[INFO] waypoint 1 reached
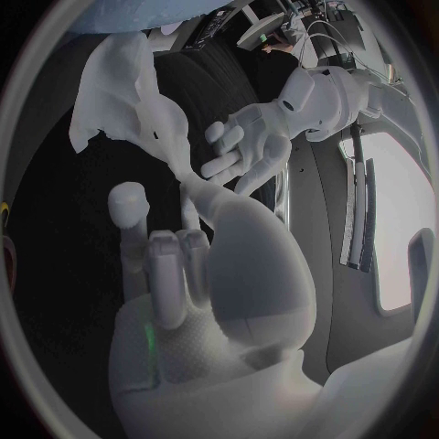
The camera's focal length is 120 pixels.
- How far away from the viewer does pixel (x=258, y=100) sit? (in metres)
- 1.94 metres.
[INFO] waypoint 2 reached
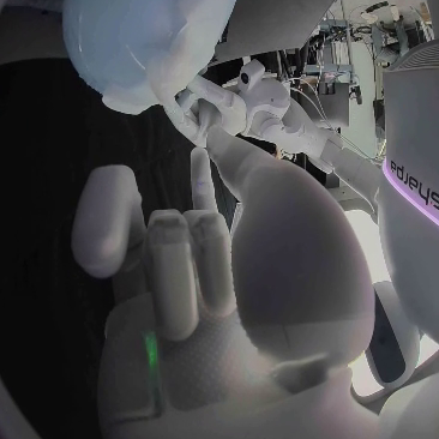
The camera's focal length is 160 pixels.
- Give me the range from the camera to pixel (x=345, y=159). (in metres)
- 0.38 metres.
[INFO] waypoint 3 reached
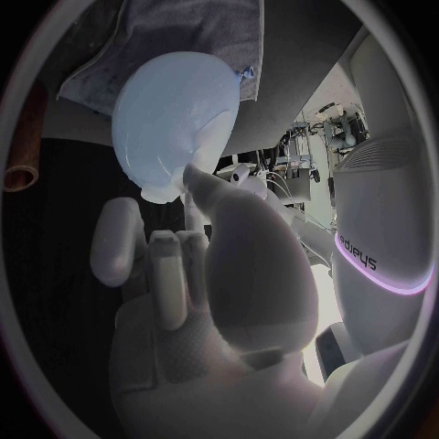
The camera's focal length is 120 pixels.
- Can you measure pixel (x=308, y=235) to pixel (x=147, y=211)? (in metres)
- 0.97 metres.
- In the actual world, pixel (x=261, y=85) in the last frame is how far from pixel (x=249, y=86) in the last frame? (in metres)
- 0.03 metres.
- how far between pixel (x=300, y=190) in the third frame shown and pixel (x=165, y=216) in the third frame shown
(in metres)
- 1.50 metres.
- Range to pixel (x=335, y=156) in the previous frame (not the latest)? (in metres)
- 0.40 metres.
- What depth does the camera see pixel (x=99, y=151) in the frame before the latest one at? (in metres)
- 0.56 metres.
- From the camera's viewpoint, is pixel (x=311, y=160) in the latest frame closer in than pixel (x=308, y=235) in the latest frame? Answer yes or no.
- No.
